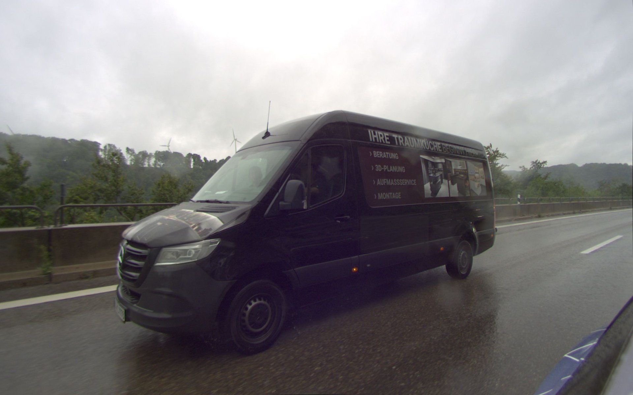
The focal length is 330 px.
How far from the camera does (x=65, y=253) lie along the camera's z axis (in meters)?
6.04

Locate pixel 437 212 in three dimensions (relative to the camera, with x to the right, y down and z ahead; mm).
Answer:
(1930, 284, 5031)

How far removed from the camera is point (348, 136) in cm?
401

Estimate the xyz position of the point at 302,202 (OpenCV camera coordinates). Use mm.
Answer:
(-107, 94, 3459)

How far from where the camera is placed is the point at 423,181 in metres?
5.04

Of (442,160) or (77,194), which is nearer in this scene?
(442,160)

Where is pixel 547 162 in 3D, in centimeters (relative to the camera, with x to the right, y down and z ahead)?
(3654, -471, 5089)

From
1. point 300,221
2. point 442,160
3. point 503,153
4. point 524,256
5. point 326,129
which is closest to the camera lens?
point 300,221

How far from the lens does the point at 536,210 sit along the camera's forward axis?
2222 cm

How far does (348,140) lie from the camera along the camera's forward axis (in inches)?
158

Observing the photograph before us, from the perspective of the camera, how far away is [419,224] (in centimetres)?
474

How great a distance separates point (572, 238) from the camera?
1090cm

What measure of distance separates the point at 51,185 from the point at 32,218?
2118 mm

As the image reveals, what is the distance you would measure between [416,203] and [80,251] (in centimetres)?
616

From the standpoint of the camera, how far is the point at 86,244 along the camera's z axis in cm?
627

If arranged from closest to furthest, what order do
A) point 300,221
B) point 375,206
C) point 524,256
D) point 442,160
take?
point 300,221 < point 375,206 < point 442,160 < point 524,256

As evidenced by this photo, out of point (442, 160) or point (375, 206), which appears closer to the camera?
point (375, 206)

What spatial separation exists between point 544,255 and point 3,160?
16.2 metres

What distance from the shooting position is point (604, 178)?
236ft

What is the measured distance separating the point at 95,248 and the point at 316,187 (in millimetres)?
5029

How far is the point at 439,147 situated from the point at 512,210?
17488mm

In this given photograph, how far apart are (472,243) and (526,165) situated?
188 feet
